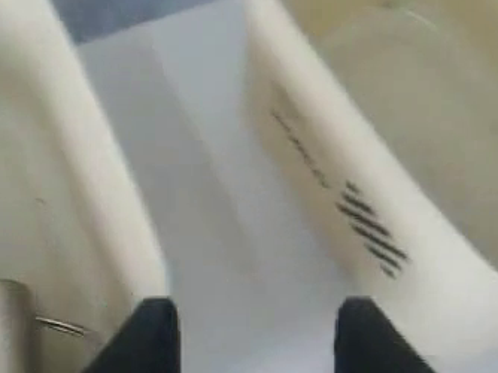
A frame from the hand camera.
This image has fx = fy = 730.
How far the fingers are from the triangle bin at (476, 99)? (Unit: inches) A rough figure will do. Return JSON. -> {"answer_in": 15}
